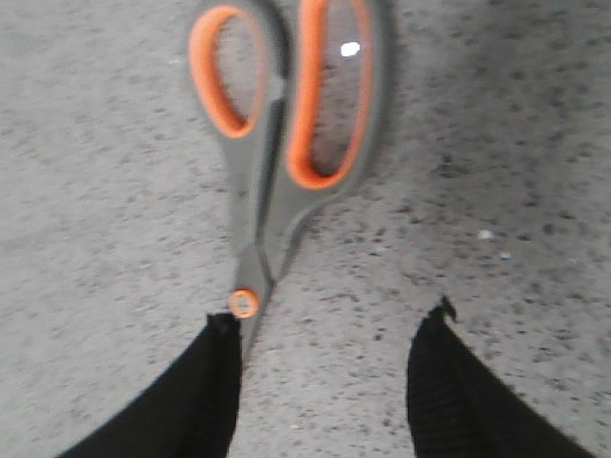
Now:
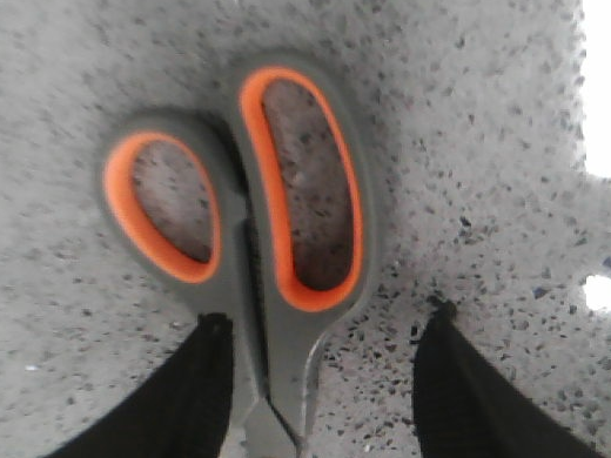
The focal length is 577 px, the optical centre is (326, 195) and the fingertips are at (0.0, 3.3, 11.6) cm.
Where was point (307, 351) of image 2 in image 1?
[294, 216]
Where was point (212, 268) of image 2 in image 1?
[247, 130]
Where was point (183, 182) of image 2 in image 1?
[248, 56]
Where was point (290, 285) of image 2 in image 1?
[297, 162]
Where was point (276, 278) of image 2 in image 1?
[289, 153]
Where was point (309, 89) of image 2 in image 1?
[358, 6]
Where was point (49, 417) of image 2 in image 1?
[115, 206]
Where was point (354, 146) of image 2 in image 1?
[378, 63]
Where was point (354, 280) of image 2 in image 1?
[342, 173]
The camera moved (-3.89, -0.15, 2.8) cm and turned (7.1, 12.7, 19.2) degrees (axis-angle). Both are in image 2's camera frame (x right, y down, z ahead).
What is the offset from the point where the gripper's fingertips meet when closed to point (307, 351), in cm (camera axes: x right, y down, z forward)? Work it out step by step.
In image 1: (294, 216)
Lens distortion: small
With the camera's turn undone = (294, 216) rotated by (-7.1, -12.7, -19.2) degrees = (185, 321)
Parallax in x = 185 - 307 = -122 px
Pixels from centre = 185 - 326 = -141 px
Depth = (focal length × move right - pixels from centre × move ahead) / parallax = (577 × (-3.89) - (-141) × 2.8) / (-122) = (-2244.53 - (-394.8)) / (-122) = -1849.73 / (-122) = 15.2 cm
Right of the camera = (x - centre x) × depth / focal length = (307 - 326) × 15.2 / 577 = -0.5 cm
Down from the camera = (y - centre y) × depth / focal length = (351 - 195) × 15.2 / 577 = 4.1 cm
Offset = (right, down, depth) - fingertips = (-0.5, 4.1, 15.2) - (0.0, 3.3, 11.6) = (-0.5, 0.8, 3.6) cm
Between the fingers? no
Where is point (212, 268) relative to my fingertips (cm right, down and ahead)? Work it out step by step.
In image 1: (247, 130)
Lens distortion: small
With the camera's turn undone = (247, 130) rotated by (-7.1, -12.7, -19.2) degrees = (107, 252)
Parallax in x = 107 - 212 = -105 px
Pixels from centre = 107 - 326 = -219 px
Depth = (focal length × move right - pixels from centre × move ahead) / parallax = (577 × (-3.89) - (-219) × 2.8) / (-105) = (-2244.53 - (-613.2)) / (-105) = -1631.33 / (-105) = 15.5 cm
Right of the camera = (x - centre x) × depth / focal length = (212 - 326) × 15.5 / 577 = -3.1 cm
Down from the camera = (y - centre y) × depth / focal length = (268 - 195) × 15.5 / 577 = 2.0 cm
Offset = (right, down, depth) - fingertips = (-3.1, 2.0, 15.5) - (0.0, 3.3, 11.6) = (-3.1, -1.3, 3.9) cm
Between the fingers? no
